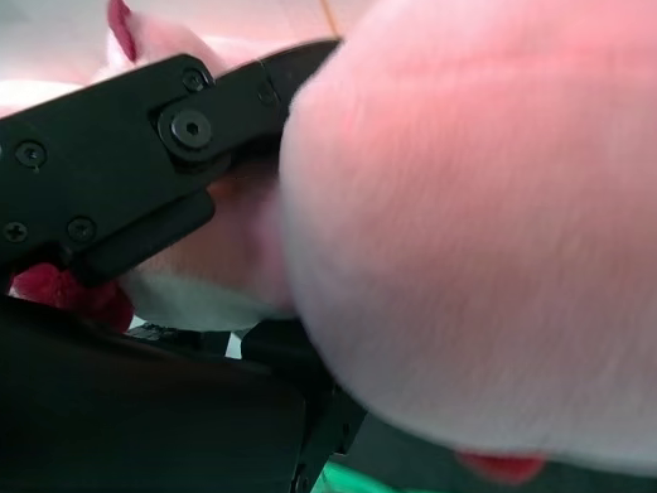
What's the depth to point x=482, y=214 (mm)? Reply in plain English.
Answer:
Measured from the camera, point x=482, y=214 is 74 mm away.
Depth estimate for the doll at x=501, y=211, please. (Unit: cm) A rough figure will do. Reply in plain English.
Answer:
The distance from the camera to the doll at x=501, y=211 is 7 cm.
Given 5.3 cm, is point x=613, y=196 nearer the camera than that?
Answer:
No
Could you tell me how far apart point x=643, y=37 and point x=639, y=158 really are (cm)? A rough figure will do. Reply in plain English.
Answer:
The 3D distance between point x=643, y=37 and point x=639, y=158 comes to 2 cm.
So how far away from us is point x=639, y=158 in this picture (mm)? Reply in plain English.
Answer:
From where the picture was taken, point x=639, y=158 is about 69 mm away.
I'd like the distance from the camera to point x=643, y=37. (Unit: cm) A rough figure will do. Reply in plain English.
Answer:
The camera sees point x=643, y=37 at a depth of 7 cm.
